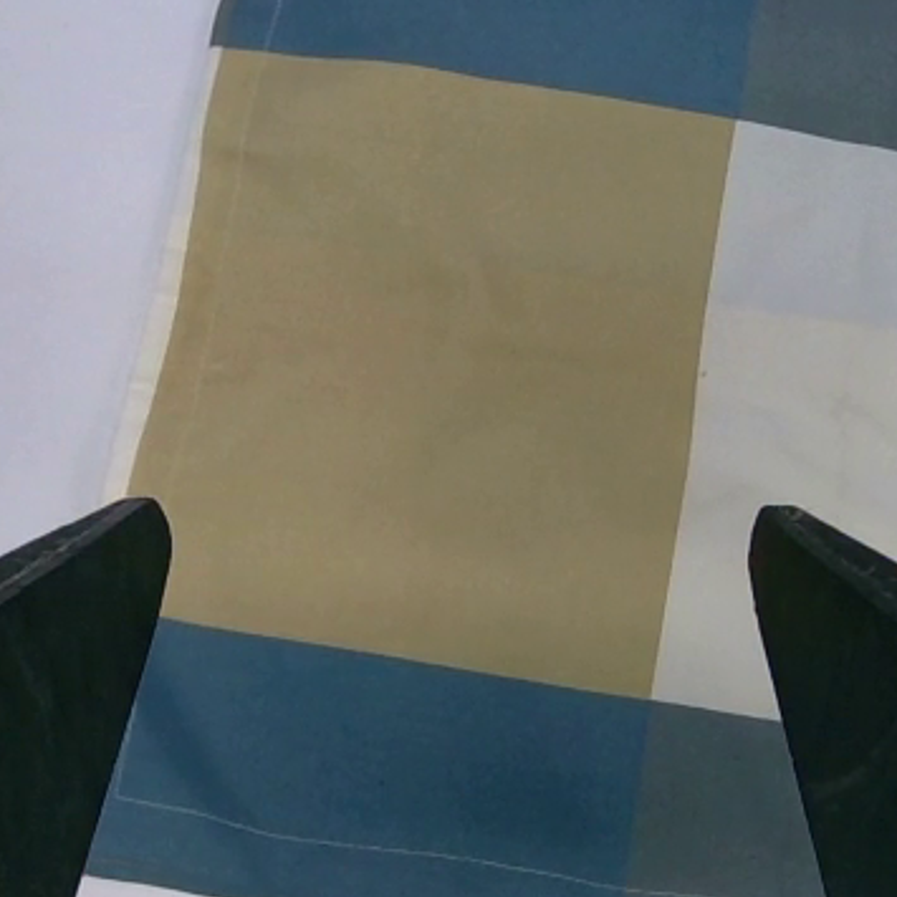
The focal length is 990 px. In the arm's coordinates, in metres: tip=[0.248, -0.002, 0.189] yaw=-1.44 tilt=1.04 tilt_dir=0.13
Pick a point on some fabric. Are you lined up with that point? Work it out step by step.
Fabric: at (643, 205)
Where the gripper would land if lowered vertically: (478, 545)
Offset right in the image ≈ 0.054 m
Offset up in the image ≈ 0.113 m
Image right, in the arm's axes = (cos(yaw), sin(yaw)) = (cos(-1.44), sin(-1.44)) = (0.130, -0.991)
Image up, in the arm's axes = (-sin(yaw), cos(yaw)) = (0.991, 0.130)
Move = offset right × image right + offset up × image up = 0.054 × (0.130, -0.991) + 0.113 × (0.991, 0.130) = (0.119, -0.039) m
New position = tip + move = (0.248, -0.002) + (0.119, -0.039) = (0.367, -0.041) m
Length of the move = √(0.119² + (-0.039)²) = 0.125 m
Lined up (within 0.02 m)? 0.125 ≥ 0.02, so no
